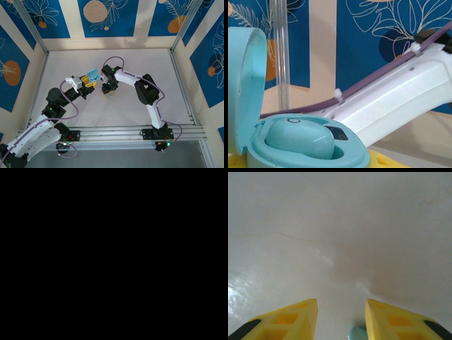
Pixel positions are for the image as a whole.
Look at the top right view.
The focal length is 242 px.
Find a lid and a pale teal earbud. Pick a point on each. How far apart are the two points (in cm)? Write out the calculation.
Lid: at (231, 92), depth ≈ 5.9 cm
Pale teal earbud: at (299, 139), depth ≈ 7.0 cm
Difference in the image plane ≈ 2.2 cm
Depth difference = 7.0 − 5.9 = 1.1 cm
Distance = √(difference in the image plane² + depth difference²) = √(2.2² + 1.1²) = 2.5 cm
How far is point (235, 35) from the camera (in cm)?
6.5
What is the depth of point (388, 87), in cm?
23.7
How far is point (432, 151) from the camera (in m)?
0.742
